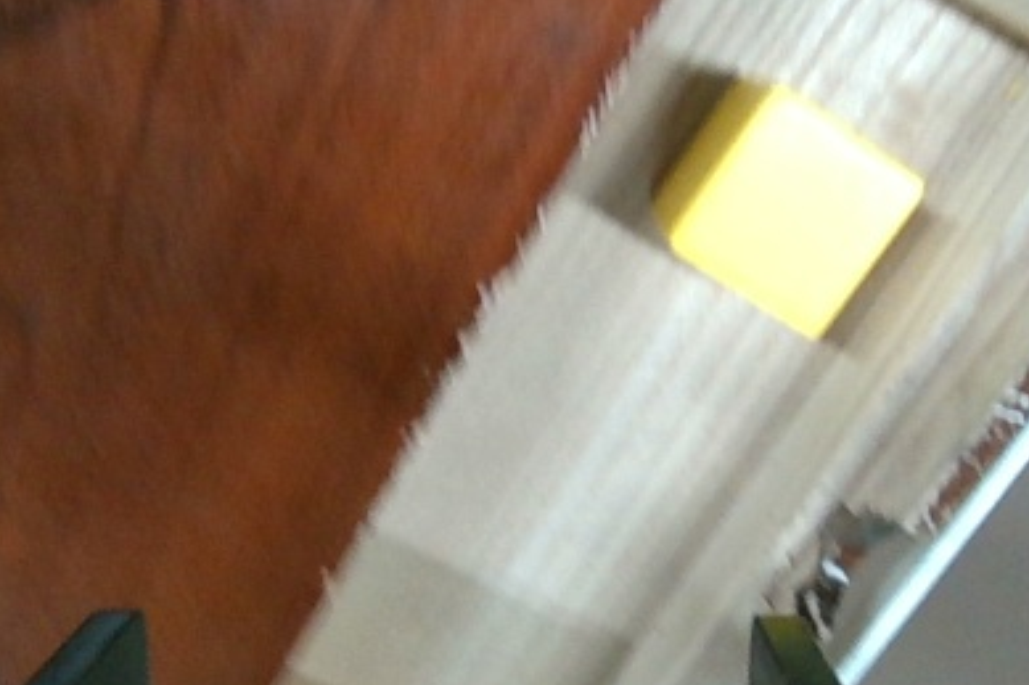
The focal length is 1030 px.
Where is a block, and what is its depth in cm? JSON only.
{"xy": [792, 204], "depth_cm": 26.1}
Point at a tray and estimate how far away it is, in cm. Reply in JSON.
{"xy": [638, 429], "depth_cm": 33.1}
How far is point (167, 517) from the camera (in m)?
0.251
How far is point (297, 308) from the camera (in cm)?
23.6
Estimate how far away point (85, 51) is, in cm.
22.4
